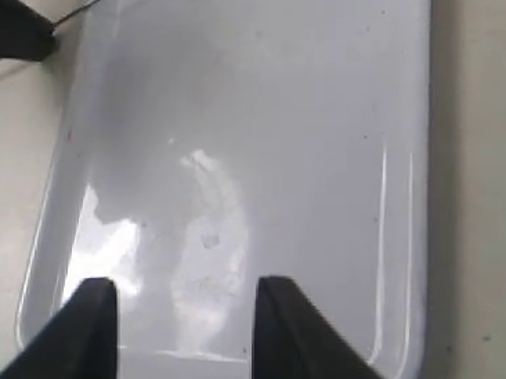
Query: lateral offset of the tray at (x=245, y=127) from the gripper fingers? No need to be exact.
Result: right 3 centimetres
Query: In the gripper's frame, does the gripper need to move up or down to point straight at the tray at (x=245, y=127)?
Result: down
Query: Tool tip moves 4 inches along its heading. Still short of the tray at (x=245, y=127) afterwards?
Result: yes
